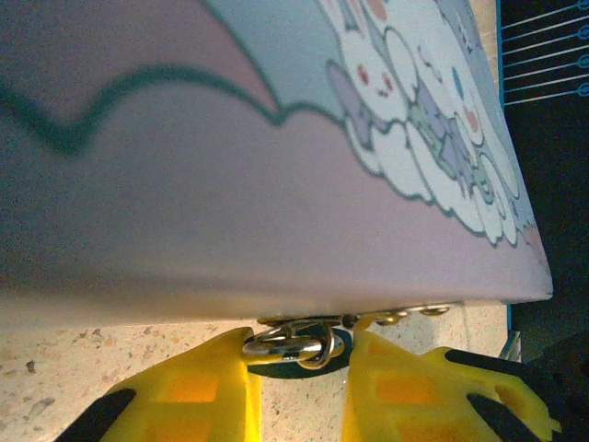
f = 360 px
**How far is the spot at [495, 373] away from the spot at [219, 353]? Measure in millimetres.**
111 millimetres.

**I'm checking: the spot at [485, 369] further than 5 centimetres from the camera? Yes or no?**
Yes.

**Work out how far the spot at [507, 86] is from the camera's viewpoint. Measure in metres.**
0.538 metres.

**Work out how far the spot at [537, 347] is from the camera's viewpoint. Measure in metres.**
0.570 metres.

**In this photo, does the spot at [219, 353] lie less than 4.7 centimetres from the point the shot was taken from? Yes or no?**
No.

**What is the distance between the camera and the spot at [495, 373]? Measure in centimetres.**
13.3 centimetres.

